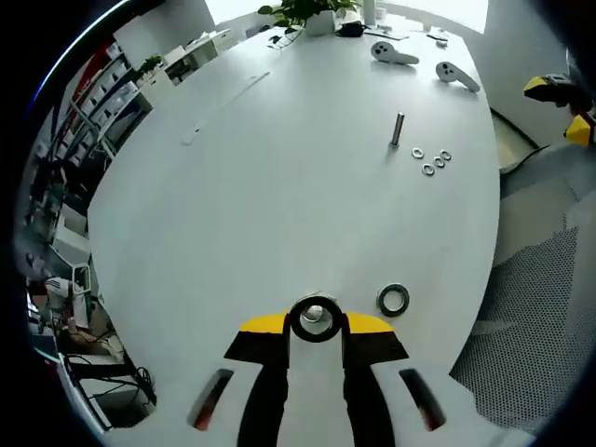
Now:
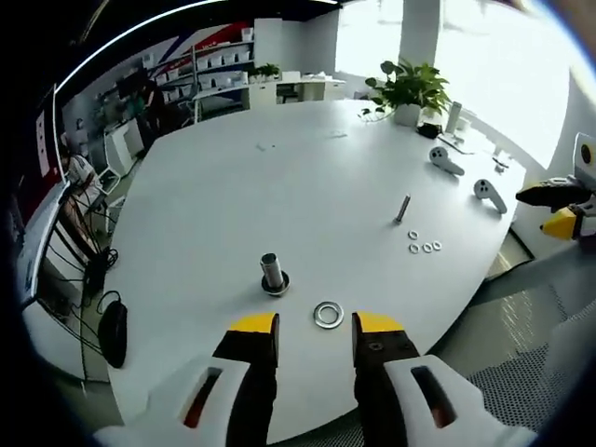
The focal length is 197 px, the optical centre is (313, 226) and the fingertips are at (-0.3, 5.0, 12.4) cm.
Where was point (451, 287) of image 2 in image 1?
[479, 196]
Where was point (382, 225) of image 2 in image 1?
[382, 157]
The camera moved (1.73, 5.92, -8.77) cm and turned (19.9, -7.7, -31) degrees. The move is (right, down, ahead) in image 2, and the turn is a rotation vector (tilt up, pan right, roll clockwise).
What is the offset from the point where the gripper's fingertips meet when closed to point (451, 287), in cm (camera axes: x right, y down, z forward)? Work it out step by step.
In image 1: (479, 196)
Lens distortion: too large to triangulate
Depth ≈ 23.9 cm
Right of the camera ≈ 21.2 cm
Down from the camera ≈ 9.4 cm
Offset = (right, down, depth) − fingertips = (21.2, 9.4, 23.9) − (-0.3, 5.0, 12.4) = (21.5, 4.4, 11.5) cm
Between the fingers? no
